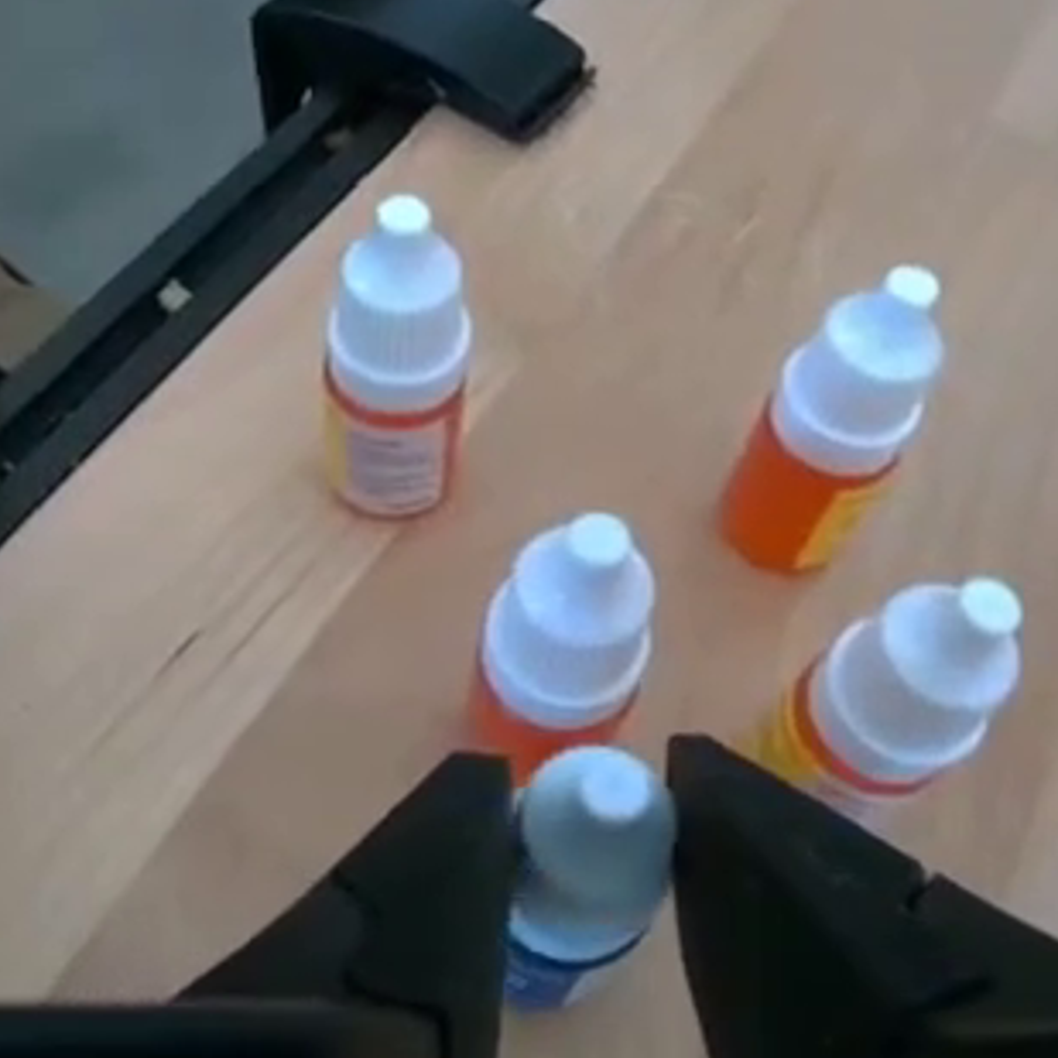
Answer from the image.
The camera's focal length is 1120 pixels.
Tell me the width of the bottle at pixel (x=844, y=409) in the real world. (Unit: centimeters) Digits only.
1.7
Find the depth of the bottle at pixel (x=844, y=409). (Unit: centimeters) Digits only.
13.3
